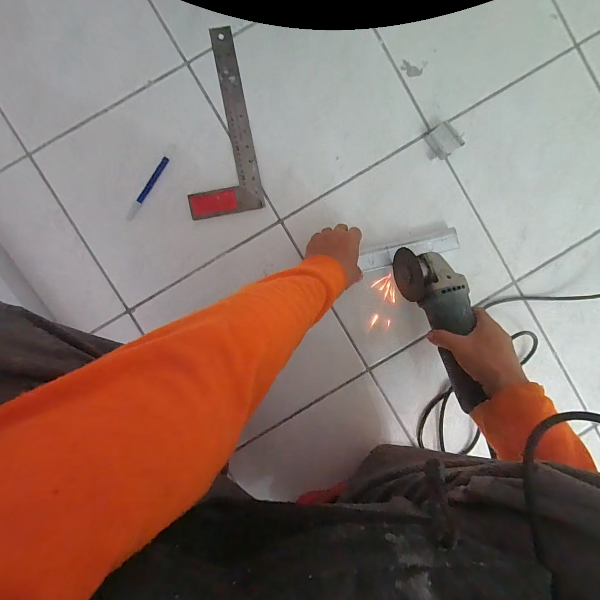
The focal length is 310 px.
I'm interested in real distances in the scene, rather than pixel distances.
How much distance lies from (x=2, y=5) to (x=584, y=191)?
1.040 m

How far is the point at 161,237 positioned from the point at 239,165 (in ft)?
0.586

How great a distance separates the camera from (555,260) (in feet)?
1.833

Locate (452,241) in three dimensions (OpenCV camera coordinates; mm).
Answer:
(258, -100, 531)

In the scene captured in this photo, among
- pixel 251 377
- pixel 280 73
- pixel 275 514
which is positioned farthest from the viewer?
pixel 280 73

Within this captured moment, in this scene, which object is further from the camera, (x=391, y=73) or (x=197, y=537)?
(x=391, y=73)

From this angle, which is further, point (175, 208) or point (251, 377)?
point (175, 208)

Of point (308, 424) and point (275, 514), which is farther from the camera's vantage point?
point (308, 424)

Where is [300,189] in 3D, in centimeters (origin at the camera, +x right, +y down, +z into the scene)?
(0.0, -18.9, 53.7)

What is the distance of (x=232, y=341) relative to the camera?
210 mm

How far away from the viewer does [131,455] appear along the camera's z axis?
0.126 m

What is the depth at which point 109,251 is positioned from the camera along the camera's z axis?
0.531 meters

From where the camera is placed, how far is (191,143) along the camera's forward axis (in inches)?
20.77

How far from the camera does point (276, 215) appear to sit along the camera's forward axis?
53.8 centimetres

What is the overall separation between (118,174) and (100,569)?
1.853 feet

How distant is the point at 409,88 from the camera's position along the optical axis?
535 millimetres

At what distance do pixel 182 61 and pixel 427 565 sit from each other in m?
0.694

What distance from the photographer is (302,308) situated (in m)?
0.314

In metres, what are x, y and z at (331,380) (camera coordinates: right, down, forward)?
(0.055, 0.144, 0.557)

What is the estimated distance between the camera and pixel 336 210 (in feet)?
1.775

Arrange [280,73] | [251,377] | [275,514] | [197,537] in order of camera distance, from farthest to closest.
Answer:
1. [280,73]
2. [251,377]
3. [275,514]
4. [197,537]

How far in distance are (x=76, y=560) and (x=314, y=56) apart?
2.073 ft

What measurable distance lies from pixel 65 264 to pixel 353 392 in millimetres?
538
